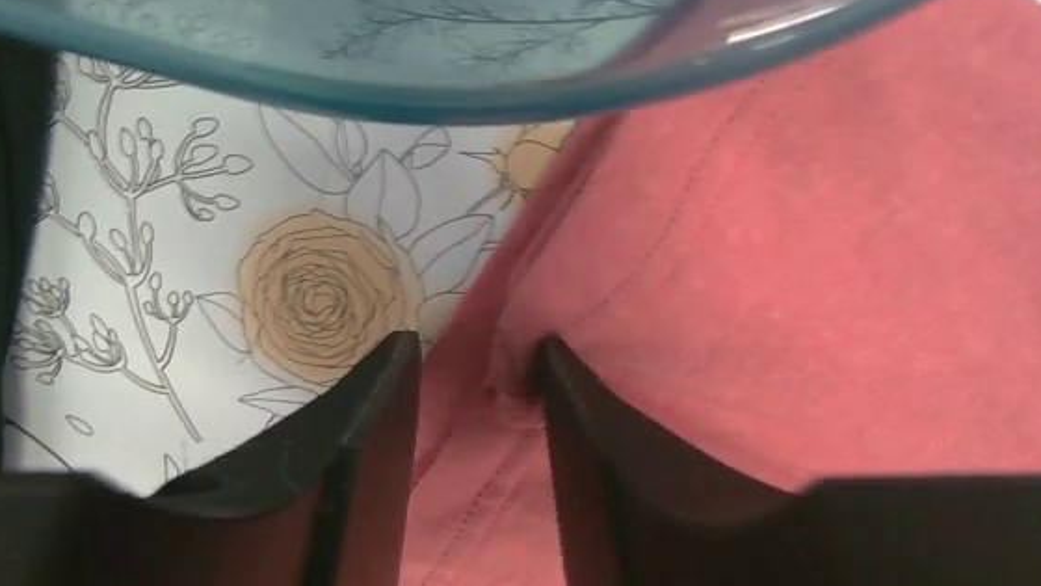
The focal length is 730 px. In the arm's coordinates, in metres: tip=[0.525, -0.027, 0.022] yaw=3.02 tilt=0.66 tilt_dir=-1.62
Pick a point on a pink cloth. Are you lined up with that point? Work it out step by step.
Pink cloth: at (820, 263)
Where the gripper would land if lowered straight down: (475, 350)
Error right in the image ≈ 0.071 m
Error up in the image ≈ 0.019 m
Image right, in the arm's axes = (cos(yaw), sin(yaw)) = (cos(3.02), sin(3.02)) = (-0.993, 0.121)
Image up, in the arm's axes = (-sin(yaw), cos(yaw)) = (-0.121, -0.993)
Move = error right × image right + error up × image up = 0.071 × (-0.993, 0.121) + 0.019 × (-0.121, -0.993) = (-0.073, -0.010) m
Target = tip + move = (0.525, -0.027) + (-0.073, -0.010) = (0.452, -0.037) m
Length of the move = √((-0.073)² + (-0.010)²) = 0.074 m
Lined up (within 0.02 m)? 0.074 ≥ 0.02, so no
